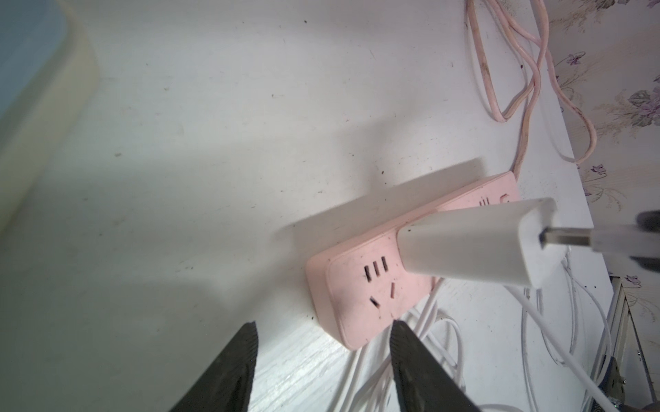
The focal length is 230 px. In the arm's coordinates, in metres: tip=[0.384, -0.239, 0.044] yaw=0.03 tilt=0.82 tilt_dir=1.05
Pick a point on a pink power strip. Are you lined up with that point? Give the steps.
Pink power strip: pixel (365, 290)
Where the gripper would land if lowered straight down: (294, 315)
Gap right in the picture ~ 0.026 m
Gap up in the picture ~ 0.013 m
Picture right, in the arm's axes = (cos(yaw), sin(yaw)) = (cos(0.03), sin(0.03)) = (1.000, 0.030)
Picture up, in the arm's axes = (-sin(yaw), cos(yaw)) = (-0.030, 1.000)
Move = gap right * picture right + gap up * picture up = 0.026 * (1.000, 0.030) + 0.013 * (-0.030, 1.000) = (0.026, 0.014) m
Target = tip + move = (0.384, -0.239) + (0.026, 0.014) = (0.410, -0.225) m
Distance to move = sqrt(0.026**2 + 0.014**2) = 0.030 m
Lined up (within 0.02 m)? 0.030 >= 0.02, so no
